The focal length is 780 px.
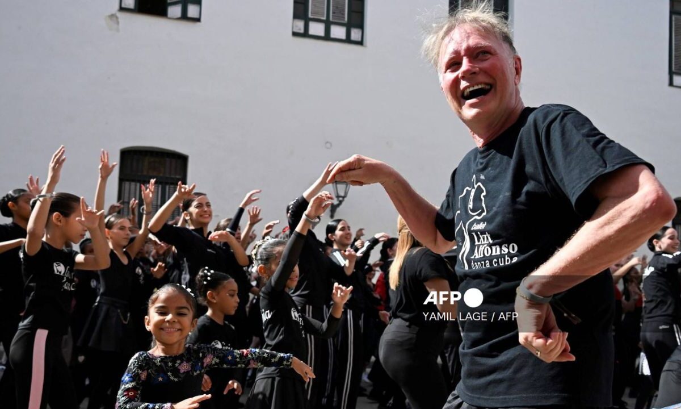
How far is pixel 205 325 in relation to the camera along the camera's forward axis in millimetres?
5902

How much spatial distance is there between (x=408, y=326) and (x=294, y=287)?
1.33m

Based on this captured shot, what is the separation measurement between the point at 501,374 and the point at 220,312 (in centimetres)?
407

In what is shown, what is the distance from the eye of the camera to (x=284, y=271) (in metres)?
5.55

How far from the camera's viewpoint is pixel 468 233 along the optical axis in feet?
8.02

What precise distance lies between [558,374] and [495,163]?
2.13 feet

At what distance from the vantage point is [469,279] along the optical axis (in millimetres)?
2445

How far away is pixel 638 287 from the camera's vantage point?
35.5 feet

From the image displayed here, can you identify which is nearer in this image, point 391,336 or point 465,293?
point 465,293

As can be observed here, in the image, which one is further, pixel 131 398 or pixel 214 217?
pixel 214 217

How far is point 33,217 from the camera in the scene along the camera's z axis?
17.5 ft

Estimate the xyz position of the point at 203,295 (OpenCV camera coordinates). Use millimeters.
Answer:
(-1072, 708, 6133)

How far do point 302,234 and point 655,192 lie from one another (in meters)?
3.90

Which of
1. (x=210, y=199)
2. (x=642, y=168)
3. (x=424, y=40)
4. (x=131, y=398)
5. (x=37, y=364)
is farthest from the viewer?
(x=210, y=199)

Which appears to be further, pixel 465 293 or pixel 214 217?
pixel 214 217

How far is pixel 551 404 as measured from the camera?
84.4 inches

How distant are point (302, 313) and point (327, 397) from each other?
1.27 m

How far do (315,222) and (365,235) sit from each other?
26.9 ft

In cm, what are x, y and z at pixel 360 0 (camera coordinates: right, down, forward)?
(37, -380, 1462)

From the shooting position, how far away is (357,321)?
7.98 meters

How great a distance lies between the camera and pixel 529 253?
222 cm

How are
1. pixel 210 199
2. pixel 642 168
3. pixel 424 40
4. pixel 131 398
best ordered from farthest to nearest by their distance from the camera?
pixel 210 199 > pixel 131 398 > pixel 424 40 > pixel 642 168

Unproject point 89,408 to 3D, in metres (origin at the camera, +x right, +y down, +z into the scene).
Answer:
(-2.20, 1.78, 6.85)
